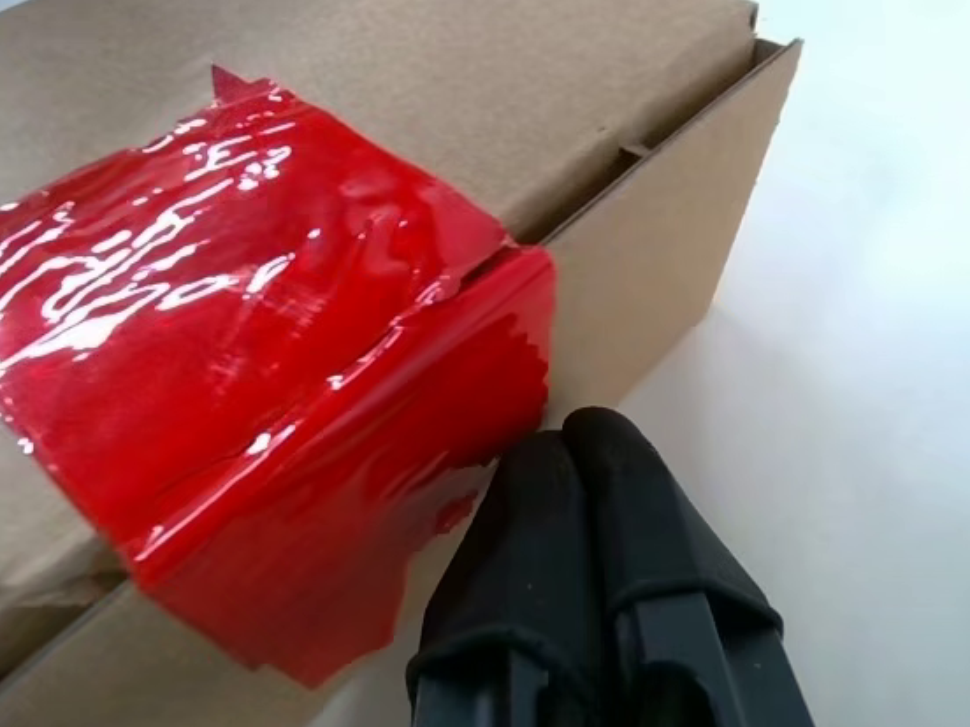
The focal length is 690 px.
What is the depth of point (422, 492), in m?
0.076
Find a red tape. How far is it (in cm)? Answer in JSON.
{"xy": [269, 345], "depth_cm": 6.1}
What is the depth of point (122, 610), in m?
0.057
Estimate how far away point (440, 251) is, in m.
0.066
